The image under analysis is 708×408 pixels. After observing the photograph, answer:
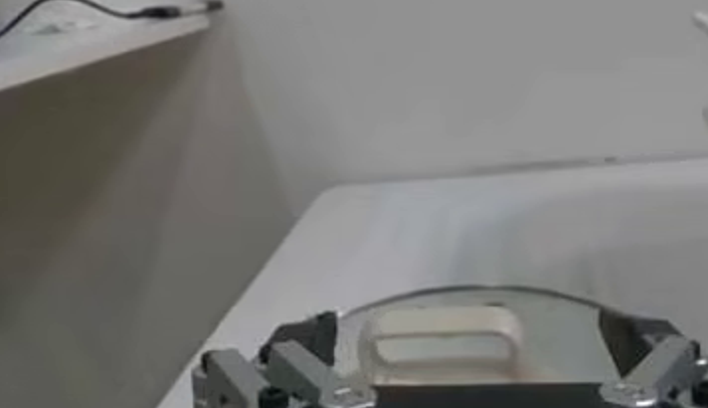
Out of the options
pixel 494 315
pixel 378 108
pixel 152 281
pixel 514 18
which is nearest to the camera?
pixel 494 315

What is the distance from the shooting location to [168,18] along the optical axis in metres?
0.67

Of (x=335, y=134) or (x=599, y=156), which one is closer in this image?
(x=599, y=156)

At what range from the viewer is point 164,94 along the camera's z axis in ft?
2.54

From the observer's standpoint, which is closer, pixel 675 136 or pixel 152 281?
pixel 675 136

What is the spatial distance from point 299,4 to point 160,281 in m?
0.40

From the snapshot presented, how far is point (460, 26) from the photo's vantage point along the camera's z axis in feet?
2.18

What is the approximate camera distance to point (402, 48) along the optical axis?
689mm

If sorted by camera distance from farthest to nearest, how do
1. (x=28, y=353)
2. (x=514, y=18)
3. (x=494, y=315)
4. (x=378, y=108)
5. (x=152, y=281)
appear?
(x=28, y=353), (x=152, y=281), (x=378, y=108), (x=514, y=18), (x=494, y=315)

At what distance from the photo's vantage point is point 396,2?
0.67m

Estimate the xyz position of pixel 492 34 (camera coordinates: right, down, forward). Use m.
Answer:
(0.144, -0.175, 0.659)

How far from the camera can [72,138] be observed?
0.82 metres

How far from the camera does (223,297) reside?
860 mm

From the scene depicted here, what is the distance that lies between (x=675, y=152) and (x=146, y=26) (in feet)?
1.78

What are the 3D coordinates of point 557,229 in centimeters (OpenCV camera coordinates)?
(17.8, 2.3, 55.4)

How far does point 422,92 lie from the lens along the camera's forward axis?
0.70 m

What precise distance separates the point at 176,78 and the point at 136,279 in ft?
0.91

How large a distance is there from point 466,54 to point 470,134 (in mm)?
87

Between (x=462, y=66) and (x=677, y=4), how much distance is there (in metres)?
0.22

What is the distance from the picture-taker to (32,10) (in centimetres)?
70.0

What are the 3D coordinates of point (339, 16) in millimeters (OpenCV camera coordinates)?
(-15, -199, 693)

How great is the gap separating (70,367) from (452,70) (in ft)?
2.21

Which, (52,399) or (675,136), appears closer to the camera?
(675,136)
